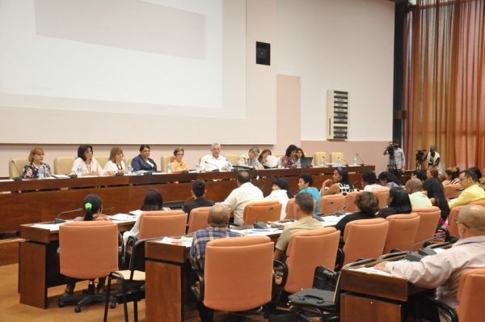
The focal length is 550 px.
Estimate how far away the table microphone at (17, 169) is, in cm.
742.6
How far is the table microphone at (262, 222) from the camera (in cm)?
474.6
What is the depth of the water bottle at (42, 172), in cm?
714.1
